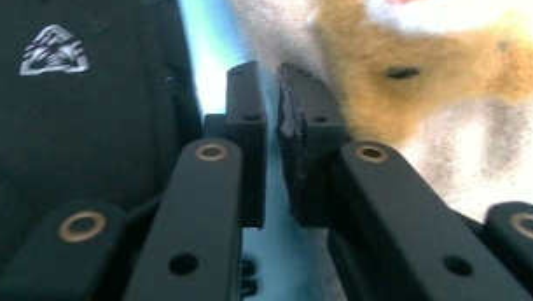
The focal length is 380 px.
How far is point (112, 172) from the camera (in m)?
0.092
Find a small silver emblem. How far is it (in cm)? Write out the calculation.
Pixel: (53, 51)
Endpoints: (51, 25), (54, 70)
Apparent size = √((54 - 51)² + (70 - 25)²) = 45 px
True size ≈ 1.2 cm
Distance = focal length · true size / apparent size = 380 · 1.2 / 45 = 10.1 cm
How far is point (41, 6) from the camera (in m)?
0.095
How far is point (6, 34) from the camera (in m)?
0.092
